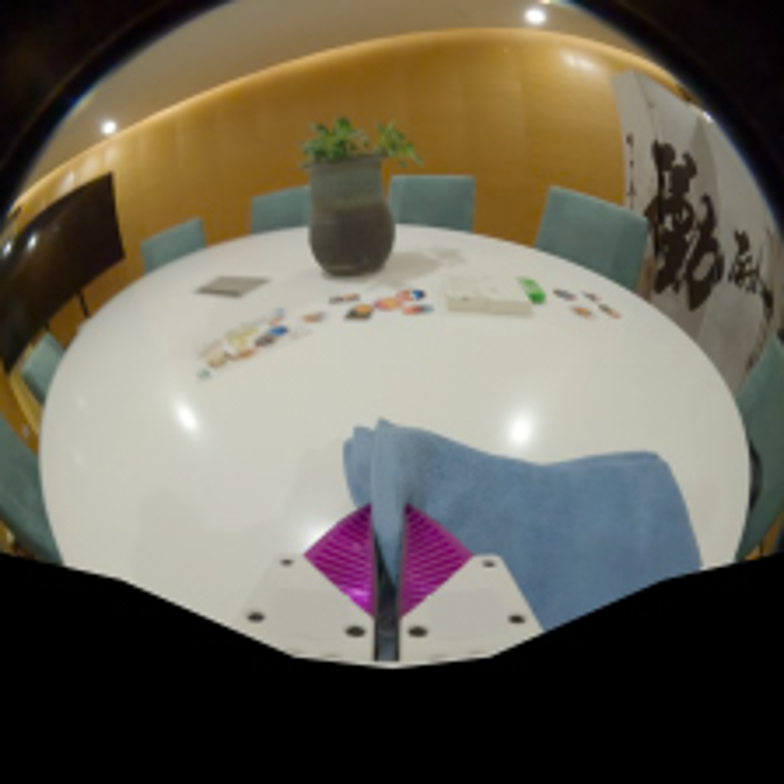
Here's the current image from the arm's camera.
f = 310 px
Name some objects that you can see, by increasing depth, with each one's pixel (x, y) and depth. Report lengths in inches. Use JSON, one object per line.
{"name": "dark ceramic vase", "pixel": [351, 218], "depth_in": 22.0}
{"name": "gray notebook", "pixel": [225, 285], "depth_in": 29.2}
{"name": "teal chair", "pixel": [607, 239], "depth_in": 33.0}
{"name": "teal chair", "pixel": [425, 201], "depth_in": 52.6}
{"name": "teal chair", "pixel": [183, 239], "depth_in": 55.7}
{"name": "teal chair", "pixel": [288, 208], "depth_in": 59.6}

